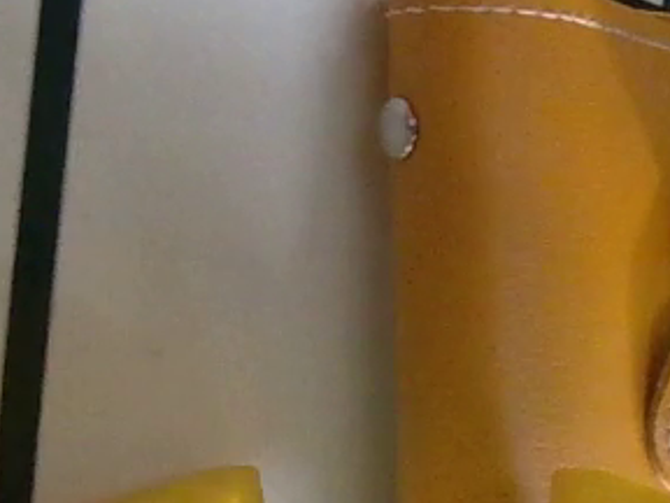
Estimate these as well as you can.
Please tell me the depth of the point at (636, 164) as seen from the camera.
~10.7 centimetres.
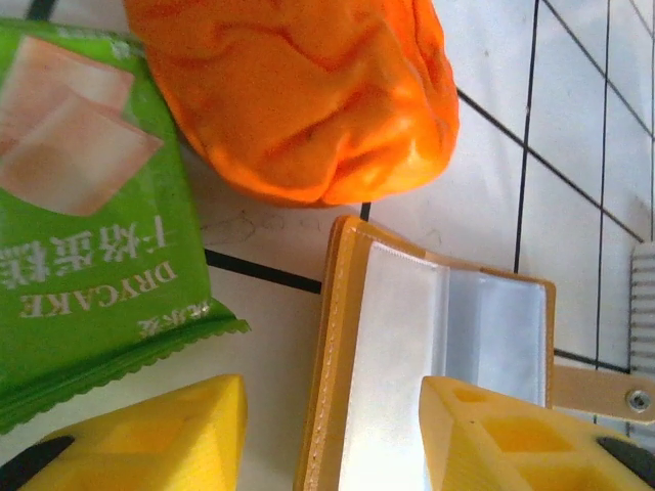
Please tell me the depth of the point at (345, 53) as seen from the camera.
~6.0 centimetres.
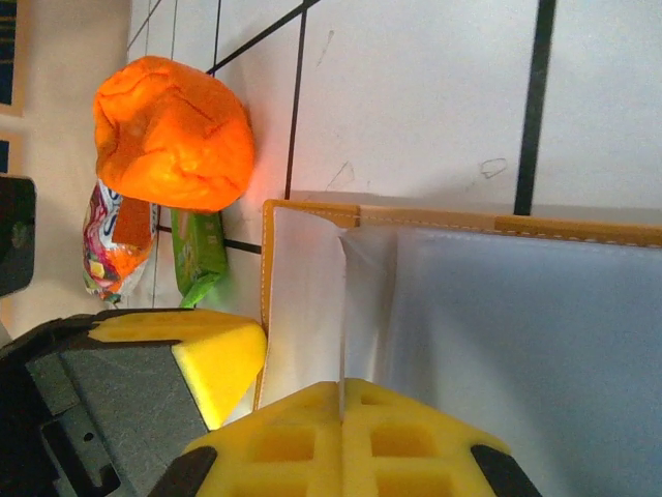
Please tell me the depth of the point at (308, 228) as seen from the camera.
~14.6 centimetres.
